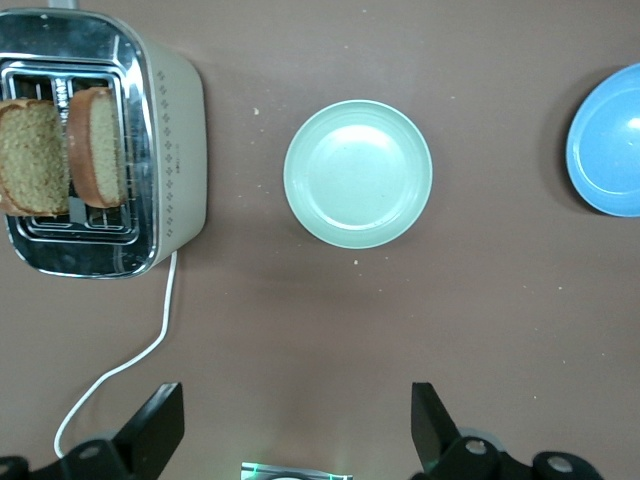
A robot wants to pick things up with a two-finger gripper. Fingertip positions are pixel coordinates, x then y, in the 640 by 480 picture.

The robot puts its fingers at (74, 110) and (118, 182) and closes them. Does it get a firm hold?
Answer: No

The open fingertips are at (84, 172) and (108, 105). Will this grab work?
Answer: No

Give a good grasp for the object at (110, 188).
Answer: [[59, 153], [135, 141]]

